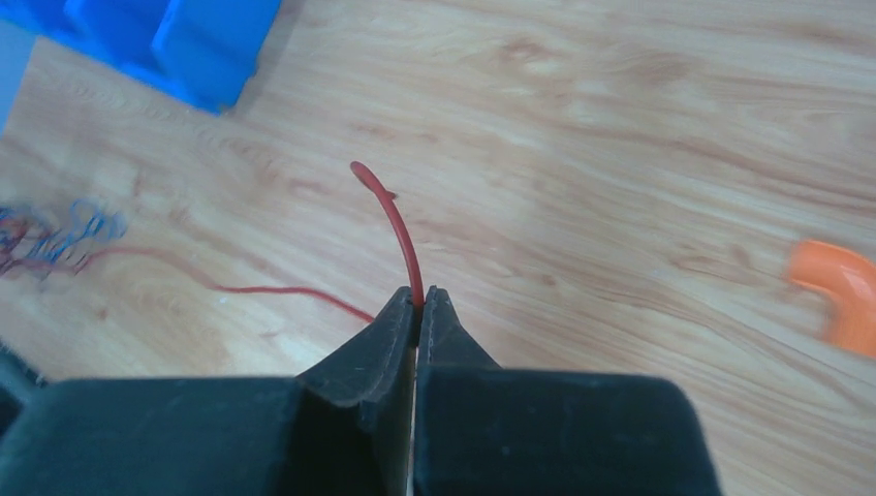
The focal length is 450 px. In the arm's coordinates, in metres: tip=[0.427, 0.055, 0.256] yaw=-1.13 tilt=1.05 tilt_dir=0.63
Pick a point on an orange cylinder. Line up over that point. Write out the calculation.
Orange cylinder: pixel (832, 271)
Where the gripper would land: (519, 304)
Gap right in the picture: about 0.217 m
Gap up in the picture: about 0.020 m
Picture right, in the arm's axes = (cos(yaw), sin(yaw)) = (cos(-1.13), sin(-1.13)) = (0.427, -0.904)
Picture up, in the arm's axes = (-sin(yaw), cos(yaw)) = (0.904, 0.427)
Move = gap right * picture right + gap up * picture up = 0.217 * (0.427, -0.904) + 0.020 * (0.904, 0.427) = (0.111, -0.188) m
Goal = tip + move = (0.427, 0.055) + (0.111, -0.188) = (0.538, -0.133) m
Length of the move = sqrt(0.111^2 + (-0.188)^2) = 0.218 m
Already lined up (within 0.02 m)? 0.218 >= 0.02, so no
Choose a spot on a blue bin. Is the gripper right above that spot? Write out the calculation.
Blue bin: pixel (184, 43)
Where the gripper would land: (519, 304)
Gap right in the picture: about -0.304 m
Gap up in the picture: about 0.254 m
Picture right, in the arm's axes = (cos(yaw), sin(yaw)) = (cos(-1.13), sin(-1.13)) = (0.427, -0.904)
Picture up, in the arm's axes = (-sin(yaw), cos(yaw)) = (0.904, 0.427)
Move = gap right * picture right + gap up * picture up = -0.304 * (0.427, -0.904) + 0.254 * (0.904, 0.427) = (0.100, 0.383) m
Goal = tip + move = (0.427, 0.055) + (0.100, 0.383) = (0.527, 0.438) m
Length of the move = sqrt(0.100^2 + 0.383^2) = 0.396 m
Lined up (within 0.02 m)? 0.396 >= 0.02, so no
